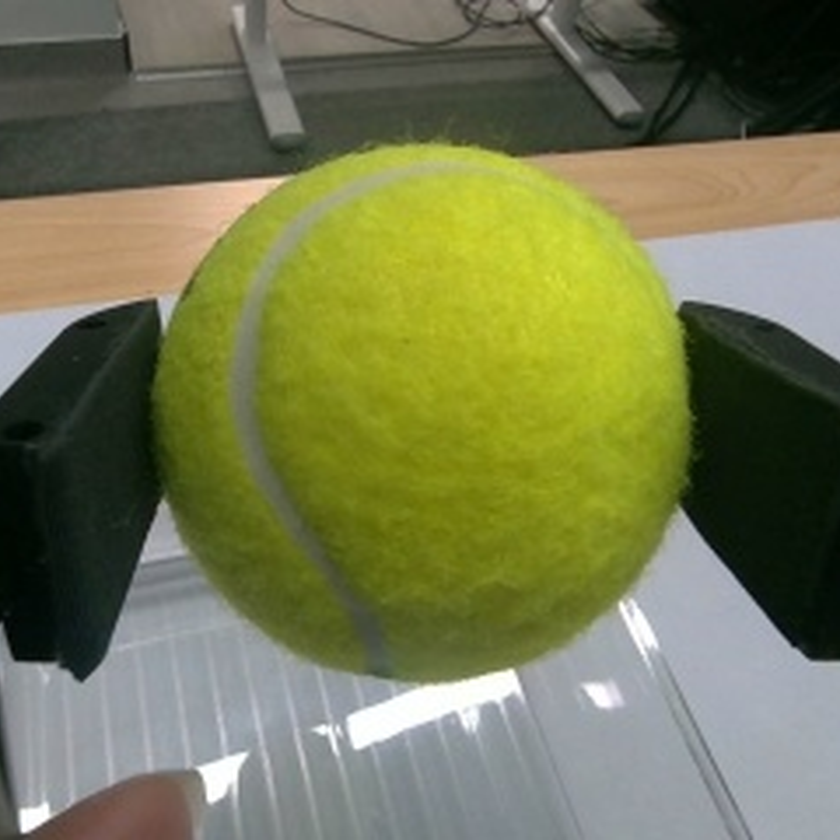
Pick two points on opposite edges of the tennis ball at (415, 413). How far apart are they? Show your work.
Actual size ~ 6.6 cm
Edges: (155, 413), (687, 413)
Size in the image = 687 - 155 = 532 px
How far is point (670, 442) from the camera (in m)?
0.092
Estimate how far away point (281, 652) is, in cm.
23.2
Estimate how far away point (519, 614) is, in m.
0.087
